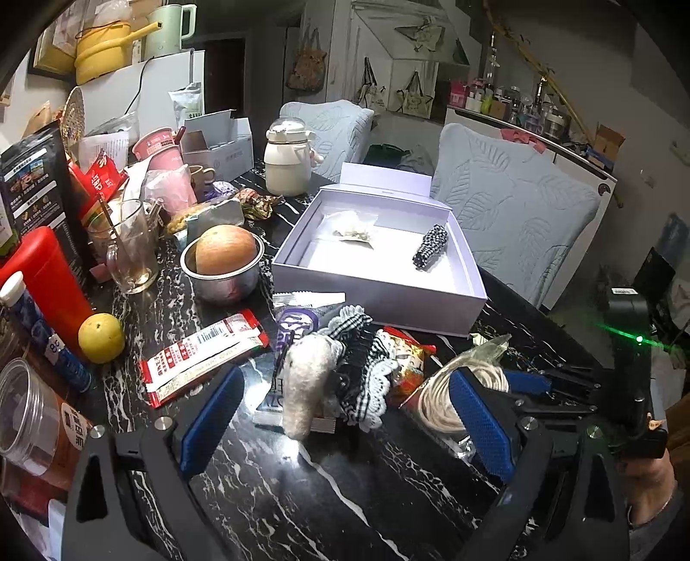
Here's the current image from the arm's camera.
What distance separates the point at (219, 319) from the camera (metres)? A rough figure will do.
Maybe 0.27 metres.
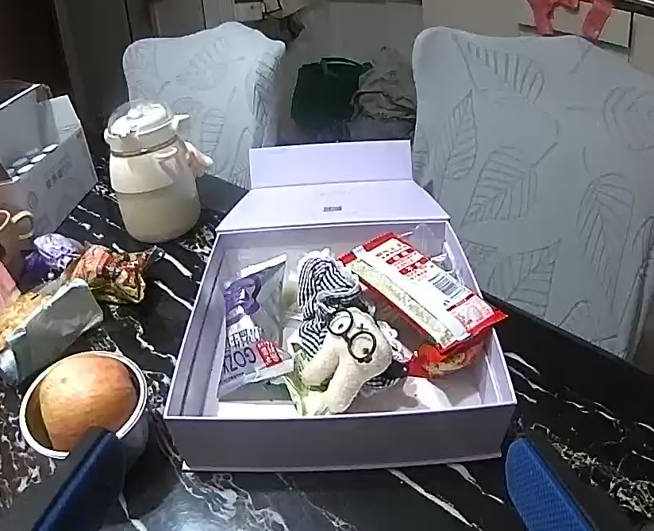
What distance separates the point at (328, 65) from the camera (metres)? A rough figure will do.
Maybe 2.11 metres.
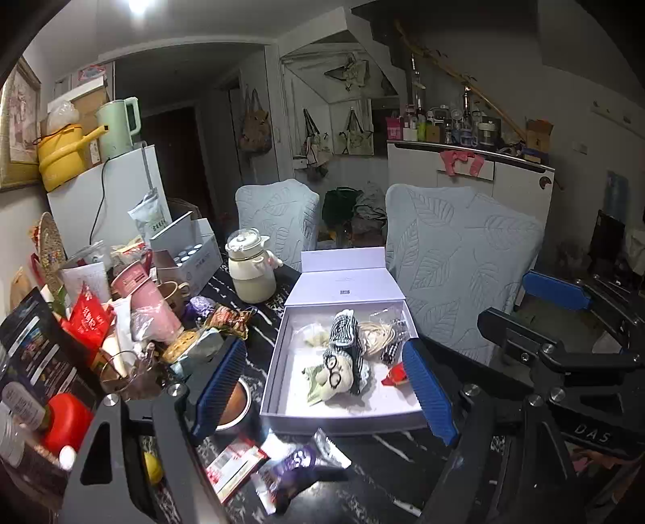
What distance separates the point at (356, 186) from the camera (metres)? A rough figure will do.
Maybe 2.29 metres.
